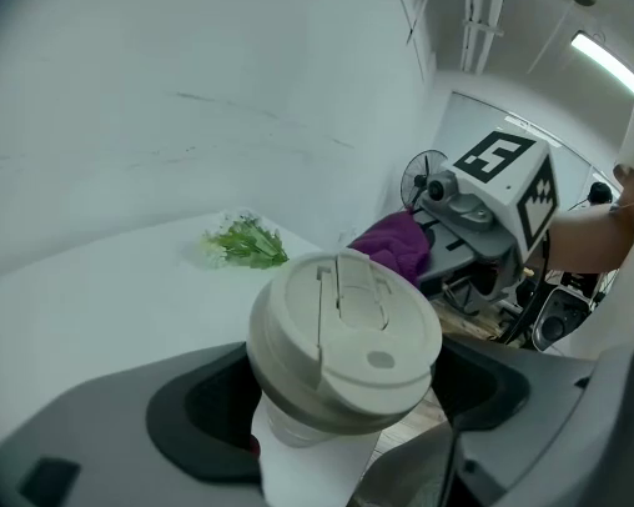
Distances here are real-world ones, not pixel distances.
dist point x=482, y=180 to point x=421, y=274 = 8.2 cm
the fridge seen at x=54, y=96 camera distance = no fridge visible
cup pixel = x=342, y=346
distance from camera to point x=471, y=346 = 6.8 cm
